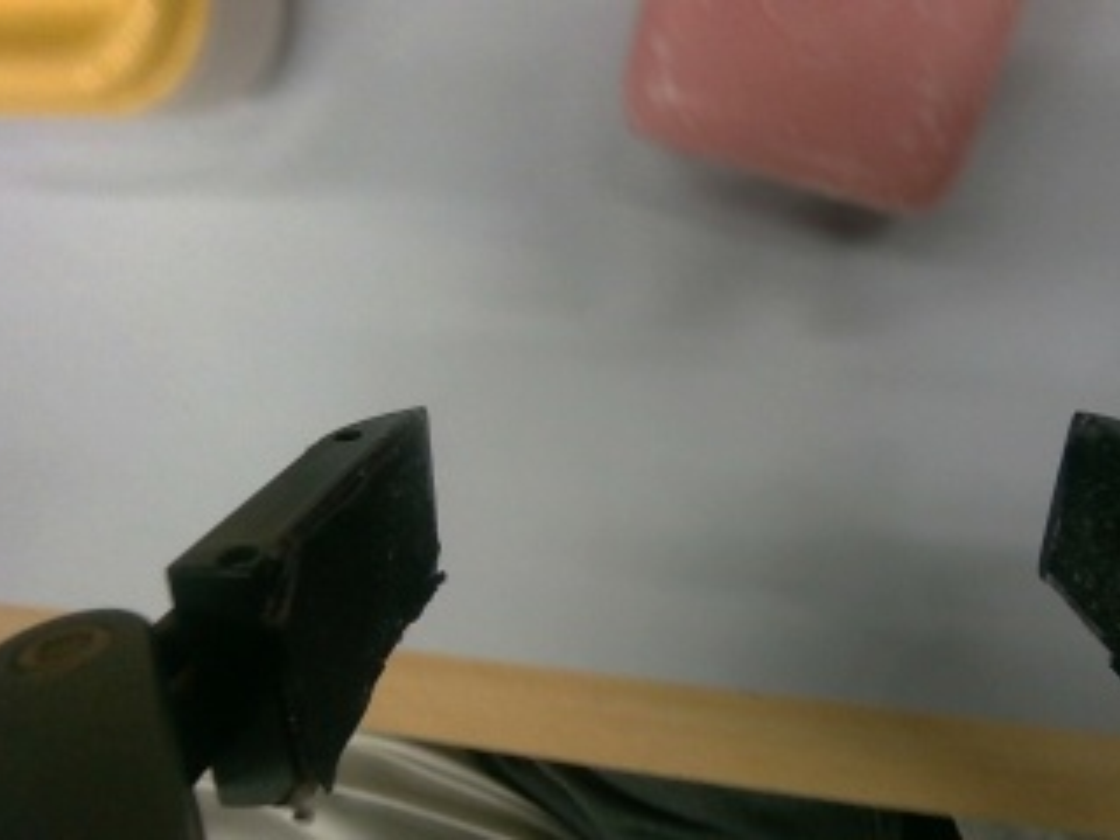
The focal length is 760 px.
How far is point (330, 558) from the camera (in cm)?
7.2
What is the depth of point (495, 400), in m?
0.162
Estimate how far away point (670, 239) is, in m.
0.145
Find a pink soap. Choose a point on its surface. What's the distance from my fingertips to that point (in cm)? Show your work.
Where the fingertips would meet: at (724, 463), depth ≈ 11.2 cm
Pink soap: at (820, 92), depth ≈ 10.6 cm
Forward = object depth - fingertip depth = 10.6 - 11.2 = -0.6 cm
Right of the fingertips ≈ 1.3 cm
Down from the fingertips ≈ -5.2 cm
Total distance = √(forward² + right² + down²) = √((-0.6)² + 1.3² + (-5.2)²) = 5.4 cm
